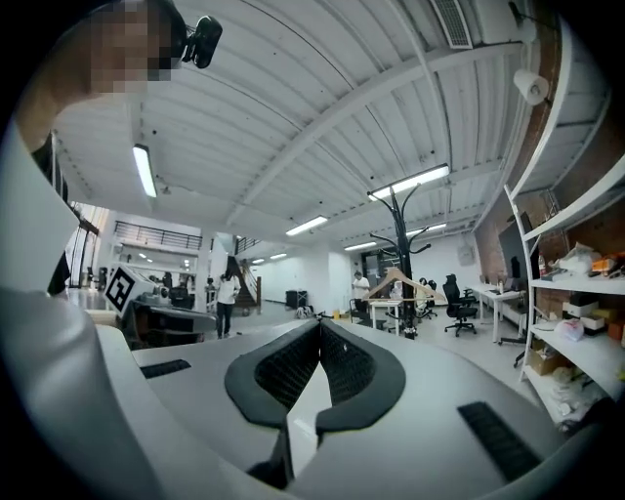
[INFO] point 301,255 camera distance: 5.72 m
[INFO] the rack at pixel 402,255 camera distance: 0.67 m
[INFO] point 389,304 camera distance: 2.71 m
